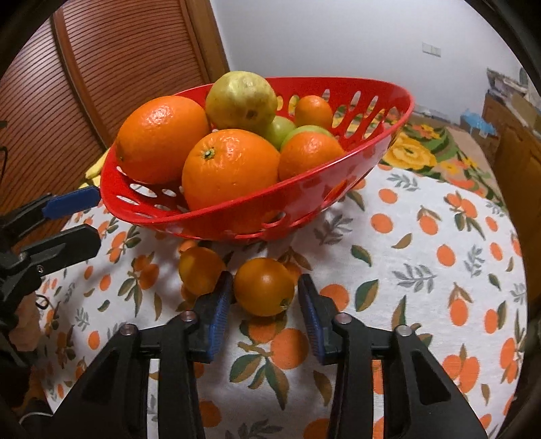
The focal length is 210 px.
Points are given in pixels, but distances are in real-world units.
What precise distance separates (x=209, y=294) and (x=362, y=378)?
3.02 inches

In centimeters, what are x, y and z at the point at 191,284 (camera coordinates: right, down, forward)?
(-4.8, 3.9, 12.5)

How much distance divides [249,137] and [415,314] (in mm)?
161

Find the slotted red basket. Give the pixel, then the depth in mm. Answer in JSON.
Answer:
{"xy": [365, 111], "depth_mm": 145}

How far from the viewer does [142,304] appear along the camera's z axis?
149mm

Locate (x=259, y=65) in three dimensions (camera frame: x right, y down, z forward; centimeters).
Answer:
(-5.8, -160.2, 164.5)

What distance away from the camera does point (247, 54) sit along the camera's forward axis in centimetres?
158.1

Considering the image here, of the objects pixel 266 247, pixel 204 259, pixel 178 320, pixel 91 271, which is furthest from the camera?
pixel 91 271

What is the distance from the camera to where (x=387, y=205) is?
0.165m

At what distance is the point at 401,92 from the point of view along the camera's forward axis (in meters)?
0.091

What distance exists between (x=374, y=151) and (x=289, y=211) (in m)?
0.039

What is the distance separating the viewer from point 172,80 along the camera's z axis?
0.796 m

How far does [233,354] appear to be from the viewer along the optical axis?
11.5 centimetres

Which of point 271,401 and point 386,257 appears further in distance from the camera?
point 386,257

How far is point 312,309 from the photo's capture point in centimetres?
8.7

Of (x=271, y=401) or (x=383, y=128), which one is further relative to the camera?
(x=383, y=128)

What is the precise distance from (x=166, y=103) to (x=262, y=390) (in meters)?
0.208

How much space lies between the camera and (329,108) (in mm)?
164
